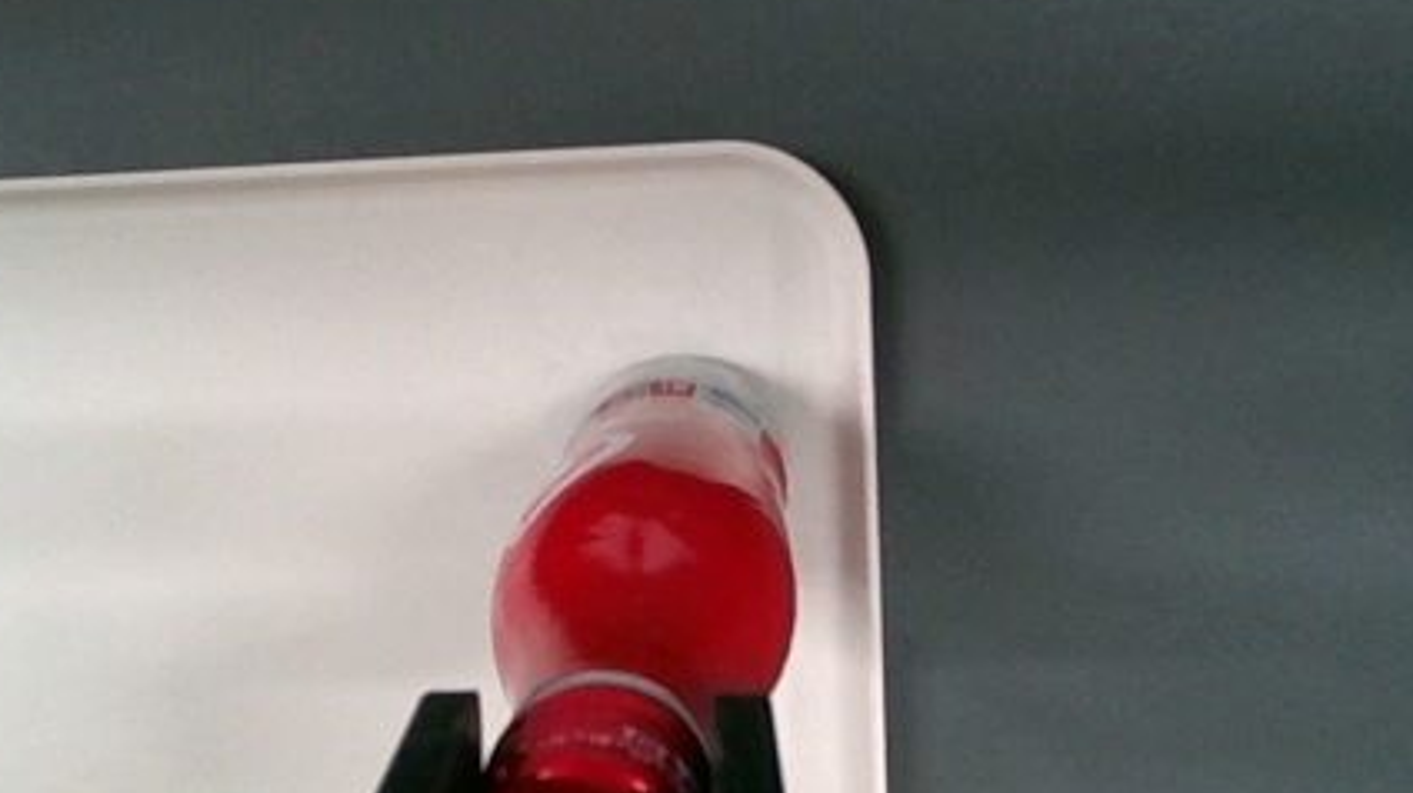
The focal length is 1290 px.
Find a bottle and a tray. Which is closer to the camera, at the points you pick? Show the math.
Bottle: at (648, 604), depth: about 18.3 cm
Tray: at (38, 524), depth: about 34.2 cm
Compare the depths: 18.3 < 34.2
Answer: bottle
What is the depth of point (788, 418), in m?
0.32
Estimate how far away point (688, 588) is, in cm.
18.7
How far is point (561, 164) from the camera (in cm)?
32.4
